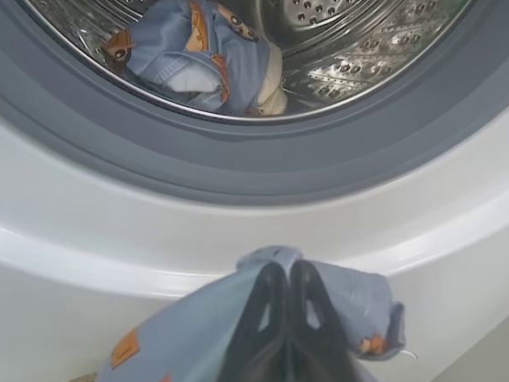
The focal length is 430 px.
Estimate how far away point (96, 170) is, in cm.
22.7
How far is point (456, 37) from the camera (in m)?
0.271
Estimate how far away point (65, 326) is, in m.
0.287
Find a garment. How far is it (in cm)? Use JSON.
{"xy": [187, 53], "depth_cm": 32.1}
